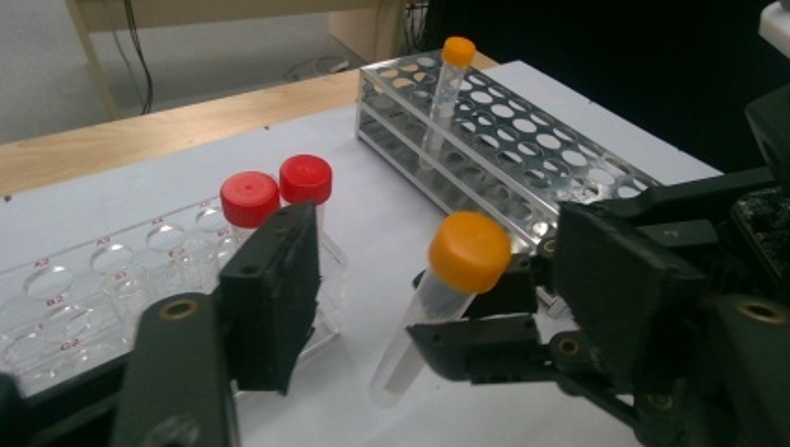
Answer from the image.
I'm wondering how far the red cap at (248, 190) is from the orange-capped tube at (470, 246). Give it in centimetres.
Answer:
8.6 cm.
What gripper opening do I need for the red cap at (248, 190), in centimetres?
Answer:
1.9 cm.
Ranking the red cap at (248, 190) and the orange-capped tube at (470, 246) by distance from the camera, which comes out farther?
Answer:
The red cap.
